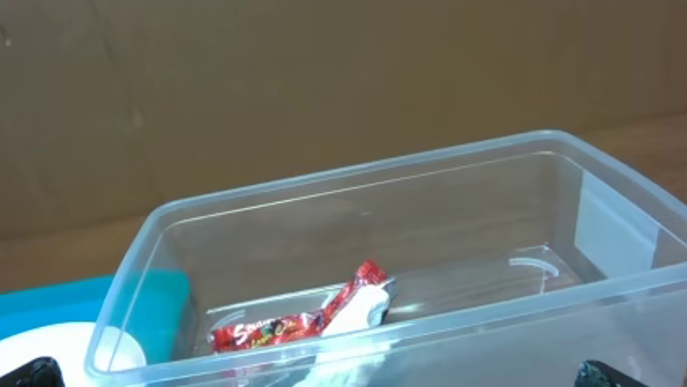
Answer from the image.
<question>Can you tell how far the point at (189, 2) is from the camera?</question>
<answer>Roughly 529 mm</answer>
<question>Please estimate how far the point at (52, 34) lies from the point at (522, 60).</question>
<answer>Roughly 503 mm</answer>
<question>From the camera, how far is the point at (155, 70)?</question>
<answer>Roughly 555 mm</answer>
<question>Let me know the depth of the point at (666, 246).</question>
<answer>Roughly 291 mm</answer>
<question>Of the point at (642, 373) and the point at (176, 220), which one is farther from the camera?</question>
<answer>The point at (176, 220)</answer>
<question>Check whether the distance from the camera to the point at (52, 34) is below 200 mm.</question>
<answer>No</answer>
